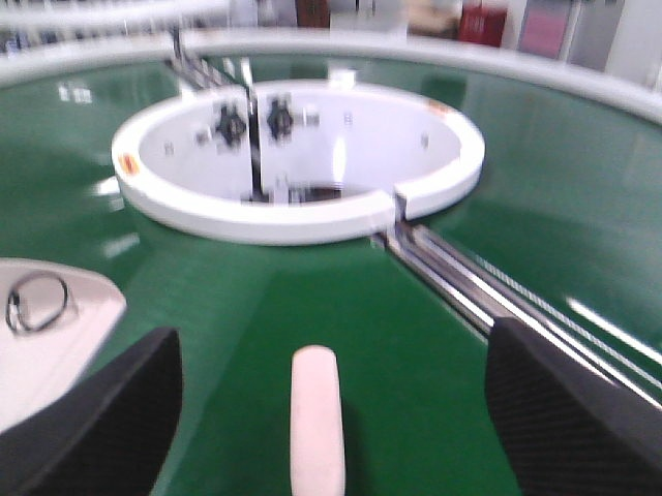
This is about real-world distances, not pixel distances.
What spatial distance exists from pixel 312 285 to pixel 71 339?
0.855 ft

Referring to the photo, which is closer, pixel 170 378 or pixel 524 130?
pixel 170 378

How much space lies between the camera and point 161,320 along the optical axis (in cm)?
55.0

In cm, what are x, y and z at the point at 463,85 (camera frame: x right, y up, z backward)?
(35.0, 38.6, -136.5)

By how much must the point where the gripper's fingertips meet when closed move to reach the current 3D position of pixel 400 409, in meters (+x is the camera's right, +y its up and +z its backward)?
(0.062, -0.133, -0.344)

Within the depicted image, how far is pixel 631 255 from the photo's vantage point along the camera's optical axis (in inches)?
27.50

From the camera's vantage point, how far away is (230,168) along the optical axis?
1.134m

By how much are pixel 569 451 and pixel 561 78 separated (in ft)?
4.853

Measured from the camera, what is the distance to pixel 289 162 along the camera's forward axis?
1.213m

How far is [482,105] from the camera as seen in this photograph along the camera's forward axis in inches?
48.15

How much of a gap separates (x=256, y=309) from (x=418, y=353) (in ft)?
0.604

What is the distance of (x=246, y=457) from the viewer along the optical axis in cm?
41.9

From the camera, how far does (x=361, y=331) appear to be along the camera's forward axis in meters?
0.549

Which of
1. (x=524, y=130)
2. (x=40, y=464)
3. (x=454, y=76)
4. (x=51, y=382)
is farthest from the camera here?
(x=454, y=76)

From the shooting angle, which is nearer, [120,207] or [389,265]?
[389,265]

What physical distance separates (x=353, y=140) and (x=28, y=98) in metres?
0.722

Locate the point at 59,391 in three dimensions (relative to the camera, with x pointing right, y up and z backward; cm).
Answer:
(-24.5, -14.5, -46.3)

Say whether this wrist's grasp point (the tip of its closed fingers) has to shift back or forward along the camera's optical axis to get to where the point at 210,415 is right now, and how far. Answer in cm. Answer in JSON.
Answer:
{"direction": "forward", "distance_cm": 33.1}

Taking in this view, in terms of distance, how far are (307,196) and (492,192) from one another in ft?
1.585

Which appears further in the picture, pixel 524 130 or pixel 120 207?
pixel 524 130

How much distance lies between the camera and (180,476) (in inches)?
15.77

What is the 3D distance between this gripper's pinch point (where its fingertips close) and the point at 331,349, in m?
0.414

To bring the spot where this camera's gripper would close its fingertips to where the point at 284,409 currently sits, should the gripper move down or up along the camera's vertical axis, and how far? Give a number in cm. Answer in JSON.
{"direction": "down", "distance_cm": 13.1}

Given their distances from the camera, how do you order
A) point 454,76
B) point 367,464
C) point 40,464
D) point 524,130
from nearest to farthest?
point 40,464 → point 367,464 → point 524,130 → point 454,76

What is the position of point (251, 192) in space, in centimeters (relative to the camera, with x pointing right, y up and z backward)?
(-18.8, 8.8, -119.7)

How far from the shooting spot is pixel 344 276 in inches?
24.83

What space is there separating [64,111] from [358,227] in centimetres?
75.1
